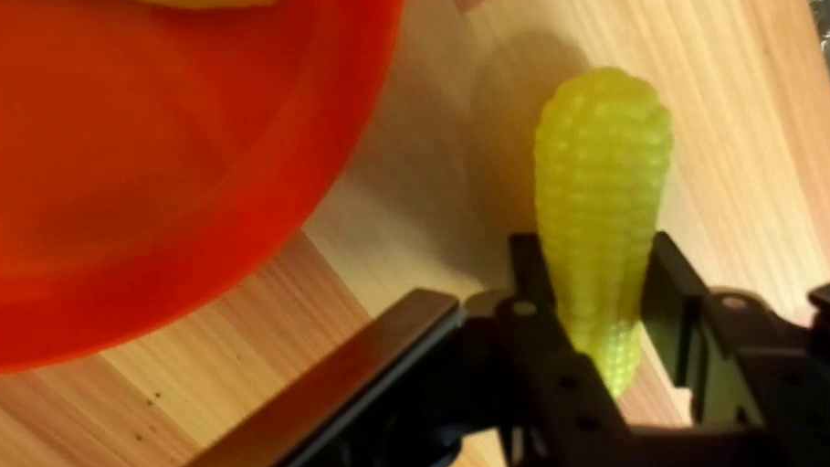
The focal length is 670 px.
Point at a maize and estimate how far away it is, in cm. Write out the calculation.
Pixel: (604, 178)
Opposite edges: (536, 220), (653, 239)
Apparent span = √((653 - 536)² + (239 - 220)²) = 119 px
Real span ≈ 2.6 cm
Distance from the camera = focal length × real span / apparent span = 670 × 2.6 / 119 = 14.6 cm
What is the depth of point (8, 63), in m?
0.134
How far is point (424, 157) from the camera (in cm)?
16.3
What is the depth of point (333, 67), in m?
0.138
